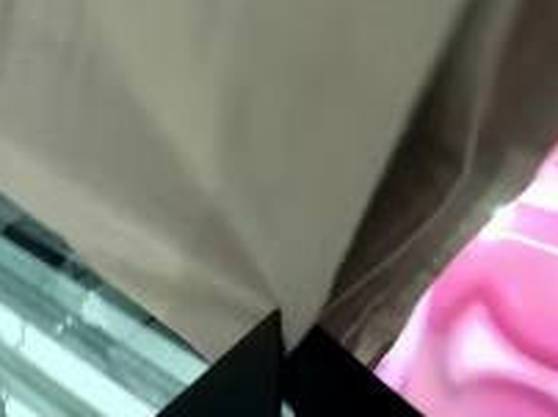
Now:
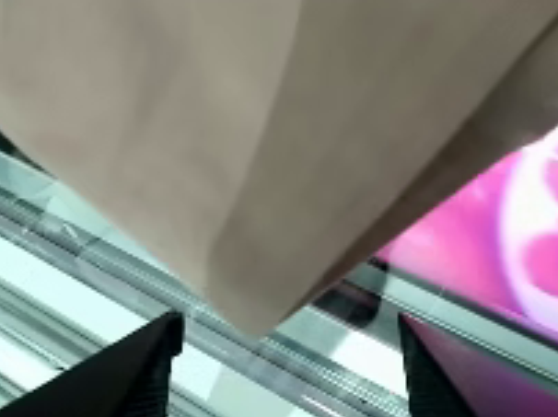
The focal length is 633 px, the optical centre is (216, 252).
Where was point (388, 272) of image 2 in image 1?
moved
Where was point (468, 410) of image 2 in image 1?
on the gripper
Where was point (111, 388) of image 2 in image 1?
on the gripper
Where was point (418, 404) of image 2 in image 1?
on the gripper
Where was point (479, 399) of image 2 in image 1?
on the gripper
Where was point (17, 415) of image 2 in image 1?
on the gripper
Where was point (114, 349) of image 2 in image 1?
on the gripper
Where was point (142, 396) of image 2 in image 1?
on the gripper
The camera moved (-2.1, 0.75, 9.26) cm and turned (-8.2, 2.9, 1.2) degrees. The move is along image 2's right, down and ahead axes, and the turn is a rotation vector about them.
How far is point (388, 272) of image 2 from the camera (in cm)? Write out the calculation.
In image 1: it moved, so can't triangulate
Estimated depth ≈ 20.6 cm
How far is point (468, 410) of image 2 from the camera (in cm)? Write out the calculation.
In image 1: it moves with the camera, so can't triangulate
Estimated depth ≈ 12.1 cm
